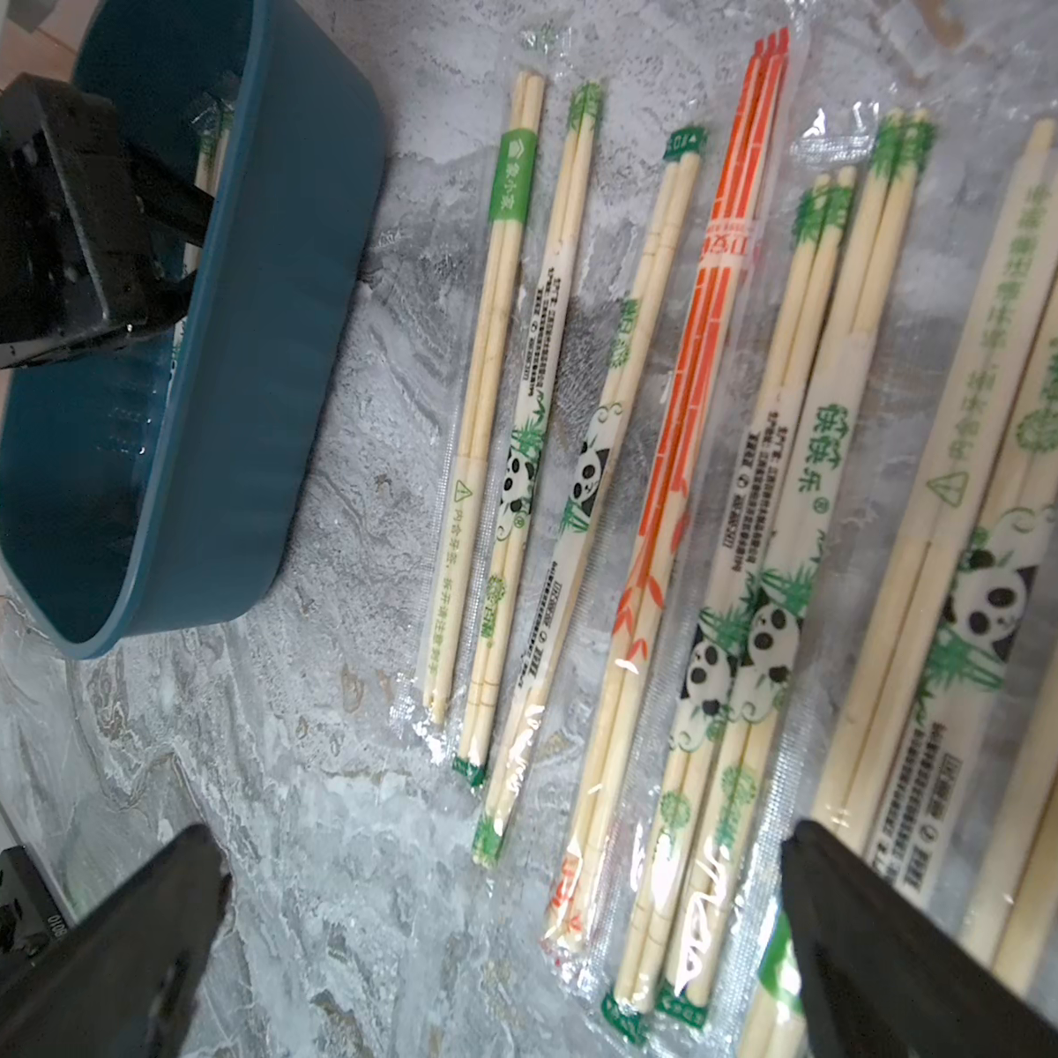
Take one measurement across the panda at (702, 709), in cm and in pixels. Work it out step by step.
Actual span ≈ 2.5 cm
Opposite edges: (696, 748), (714, 642)
Apparent span = √((714 - 696)² + (748 - 642)²) = 108 px
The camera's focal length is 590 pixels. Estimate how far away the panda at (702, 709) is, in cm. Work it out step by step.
Depth = focal length · actual span / apparent span = 590 · 2.5 / 108 = 13.7 cm
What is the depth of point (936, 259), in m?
0.131
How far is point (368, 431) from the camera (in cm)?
23.0
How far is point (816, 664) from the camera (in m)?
0.137
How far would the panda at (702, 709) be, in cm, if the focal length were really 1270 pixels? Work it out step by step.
Depth = focal length · actual span / apparent span = 1270 · 2.5 / 108 = 29.4 cm
